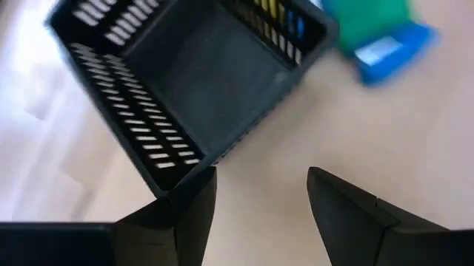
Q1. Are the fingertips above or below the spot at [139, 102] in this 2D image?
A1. below

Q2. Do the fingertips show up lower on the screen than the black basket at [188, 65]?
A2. yes

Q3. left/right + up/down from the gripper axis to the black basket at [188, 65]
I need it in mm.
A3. 49 millimeters left, 43 millimeters up

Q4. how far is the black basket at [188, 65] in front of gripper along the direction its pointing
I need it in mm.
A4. 93 millimeters

